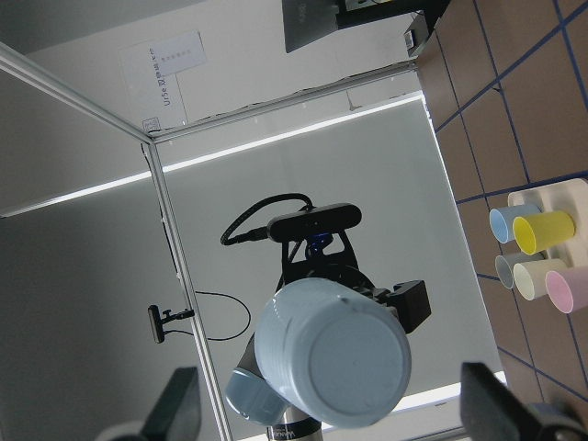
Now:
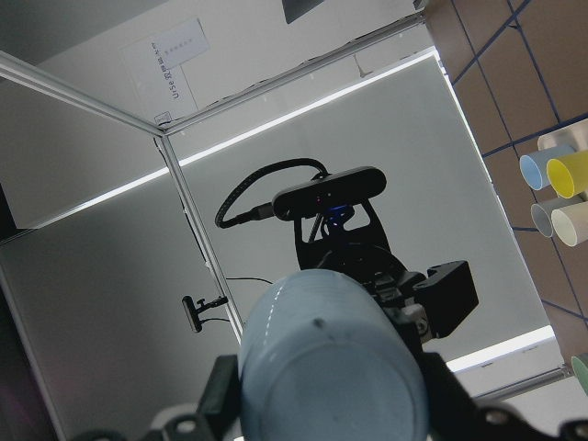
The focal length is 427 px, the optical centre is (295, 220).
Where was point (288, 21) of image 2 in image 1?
[288, 50]
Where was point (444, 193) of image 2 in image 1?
[417, 231]
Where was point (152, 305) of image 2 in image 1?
[114, 309]
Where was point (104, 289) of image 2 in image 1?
[66, 287]
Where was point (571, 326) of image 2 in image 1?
[521, 374]
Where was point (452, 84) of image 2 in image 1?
[435, 130]
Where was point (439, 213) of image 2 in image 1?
[410, 250]
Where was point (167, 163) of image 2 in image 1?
[151, 170]
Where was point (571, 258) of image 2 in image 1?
[527, 311]
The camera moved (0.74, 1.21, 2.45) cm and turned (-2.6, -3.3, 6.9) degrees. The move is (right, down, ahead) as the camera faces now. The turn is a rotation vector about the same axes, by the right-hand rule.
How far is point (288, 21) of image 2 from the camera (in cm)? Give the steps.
Same point in image 1: (288, 50)
Lens distortion: small
Corrected for the turn = (288, 50) rotated by (2.6, 3.3, -6.9) degrees = (291, 28)
Shift in y = 28 − 21 = 7 px, too small to triangulate
Estimated depth ≈ 131.7 cm
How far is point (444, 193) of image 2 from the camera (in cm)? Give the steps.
Same point in image 1: (417, 231)
Lens distortion: small
Corrected for the turn = (417, 231) rotated by (2.6, 3.3, -6.9) degrees = (443, 195)
Shift in y = 195 − 193 = 2 px, too small to triangulate
Estimated depth ≈ 244.0 cm
